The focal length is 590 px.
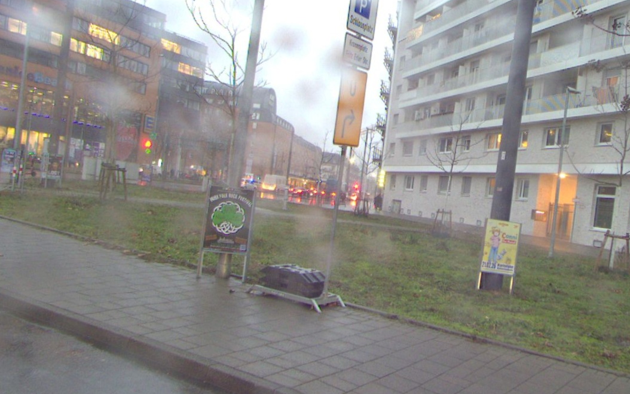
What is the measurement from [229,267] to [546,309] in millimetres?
4833

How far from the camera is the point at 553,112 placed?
32707 mm

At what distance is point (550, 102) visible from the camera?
33058 mm

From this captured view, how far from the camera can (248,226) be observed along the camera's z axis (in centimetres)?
851

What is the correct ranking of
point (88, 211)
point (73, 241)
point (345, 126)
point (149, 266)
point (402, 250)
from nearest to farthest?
point (345, 126) < point (149, 266) < point (73, 241) < point (402, 250) < point (88, 211)

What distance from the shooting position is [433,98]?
48.4 metres

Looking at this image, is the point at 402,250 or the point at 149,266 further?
the point at 402,250

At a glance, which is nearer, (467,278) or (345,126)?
(345,126)

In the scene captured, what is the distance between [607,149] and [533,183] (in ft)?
22.8

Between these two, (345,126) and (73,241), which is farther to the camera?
(73,241)

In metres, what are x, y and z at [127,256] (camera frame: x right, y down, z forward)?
(-2.82, 0.88, 9.57)

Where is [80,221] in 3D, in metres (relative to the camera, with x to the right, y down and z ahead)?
(-5.07, 0.53, 13.96)

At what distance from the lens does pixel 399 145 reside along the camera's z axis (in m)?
55.9

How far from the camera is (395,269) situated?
11.6 metres

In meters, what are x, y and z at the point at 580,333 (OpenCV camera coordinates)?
(3.47, 1.72, 7.29)

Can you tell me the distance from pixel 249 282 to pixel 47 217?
22.6ft

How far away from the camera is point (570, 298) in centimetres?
986

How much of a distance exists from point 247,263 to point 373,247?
724cm

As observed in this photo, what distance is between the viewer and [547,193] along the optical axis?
3515 cm

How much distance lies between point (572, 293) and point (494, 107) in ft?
99.8

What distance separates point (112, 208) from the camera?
1749cm

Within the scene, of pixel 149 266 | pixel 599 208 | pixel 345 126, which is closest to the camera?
pixel 345 126

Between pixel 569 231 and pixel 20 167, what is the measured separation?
29.8m
